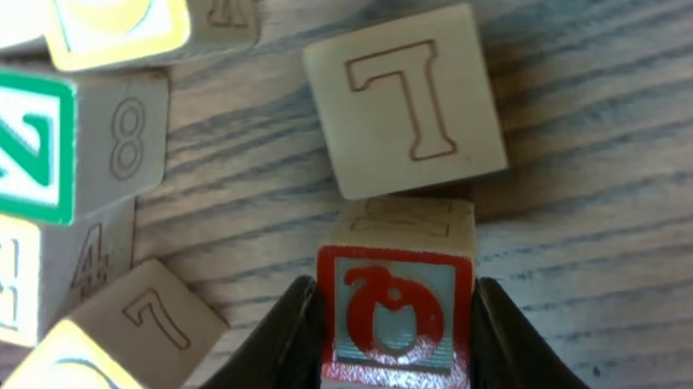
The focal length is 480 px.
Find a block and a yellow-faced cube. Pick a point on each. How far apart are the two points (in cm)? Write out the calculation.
Block: pixel (53, 135), depth ≈ 9.3 cm
Yellow-faced cube: pixel (21, 269), depth ≈ 10.0 cm
Difference in the image plane ≈ 3.1 cm
Depth difference = 10.0 - 9.3 = 0.7 cm
Straight-line distance = √(difference in the image plane² + depth difference²) = √(3.1² + 0.7²) = 3.2 cm
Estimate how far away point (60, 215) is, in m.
0.097
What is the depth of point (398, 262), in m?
0.084
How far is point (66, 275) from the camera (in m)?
0.107
